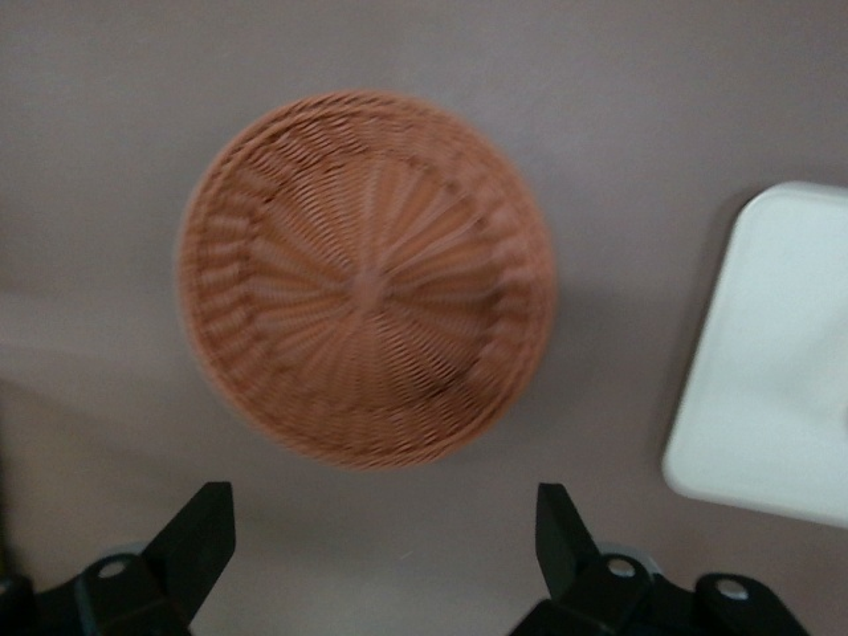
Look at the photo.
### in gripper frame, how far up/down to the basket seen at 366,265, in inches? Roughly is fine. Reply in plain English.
The TCP, moving up or down in the gripper frame to center on the basket seen at 366,265, needs to go 2 in up.

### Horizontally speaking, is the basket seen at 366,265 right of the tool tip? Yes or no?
no

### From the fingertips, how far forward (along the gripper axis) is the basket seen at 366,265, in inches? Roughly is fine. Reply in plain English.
Projected onto the approach axis, the distance from the fingertips to the basket seen at 366,265 comes to 11 in.

